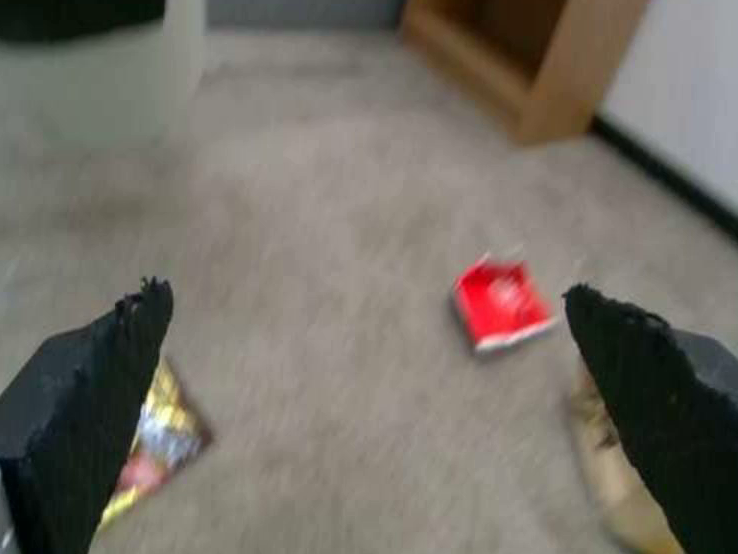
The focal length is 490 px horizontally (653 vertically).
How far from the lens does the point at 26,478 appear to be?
0.061 m

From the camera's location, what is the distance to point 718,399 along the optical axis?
84 mm

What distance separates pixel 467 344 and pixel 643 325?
0.339m

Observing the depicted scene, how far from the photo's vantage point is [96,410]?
0.080 m

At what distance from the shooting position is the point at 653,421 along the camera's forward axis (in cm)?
9.8

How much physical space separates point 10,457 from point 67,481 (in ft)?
0.035

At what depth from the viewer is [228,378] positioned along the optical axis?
0.348 metres

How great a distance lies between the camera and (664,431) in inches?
3.76

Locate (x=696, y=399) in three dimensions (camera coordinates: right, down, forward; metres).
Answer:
(0.057, 0.016, 0.088)

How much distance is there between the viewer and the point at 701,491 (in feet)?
0.288

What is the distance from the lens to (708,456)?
8.6cm

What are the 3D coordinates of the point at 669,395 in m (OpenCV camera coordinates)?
(0.056, 0.017, 0.094)

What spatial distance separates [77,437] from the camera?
0.073 m

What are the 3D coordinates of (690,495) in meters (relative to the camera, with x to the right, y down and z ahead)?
(0.057, 0.029, 0.090)
